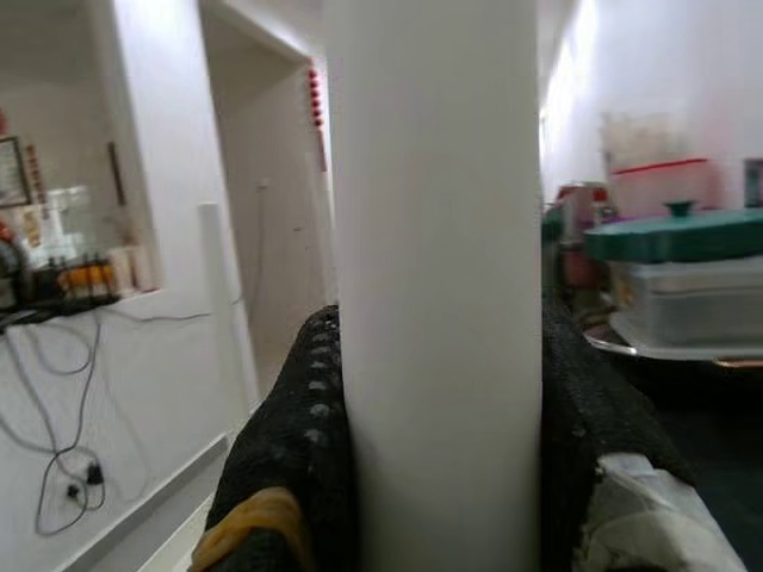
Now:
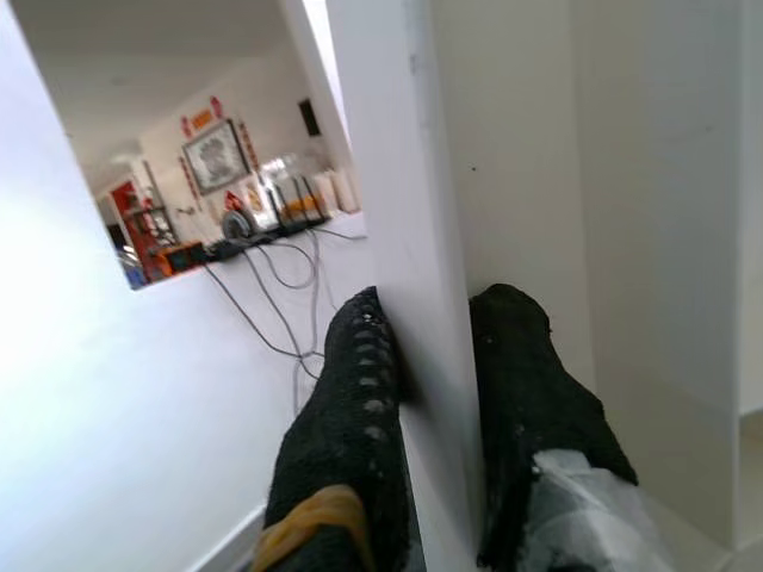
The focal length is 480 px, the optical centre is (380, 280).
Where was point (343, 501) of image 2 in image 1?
on the gripper
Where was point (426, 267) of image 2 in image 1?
out of view
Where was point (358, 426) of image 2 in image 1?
on the gripper
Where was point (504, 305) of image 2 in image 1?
out of view
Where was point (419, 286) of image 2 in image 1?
out of view
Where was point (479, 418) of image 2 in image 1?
on the gripper
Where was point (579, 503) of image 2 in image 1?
on the gripper
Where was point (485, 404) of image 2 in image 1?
on the gripper
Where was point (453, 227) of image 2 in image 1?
out of view
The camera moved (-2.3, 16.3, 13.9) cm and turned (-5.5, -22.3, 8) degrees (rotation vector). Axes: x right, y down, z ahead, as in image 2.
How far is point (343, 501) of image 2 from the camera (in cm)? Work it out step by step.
Match in image 1: it moves with the camera, so can't triangulate
Estimated depth ≈ 5.6 cm
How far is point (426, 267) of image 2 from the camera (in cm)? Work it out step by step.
Match in image 1: out of view, so can't triangulate
Estimated depth ≈ 6.6 cm
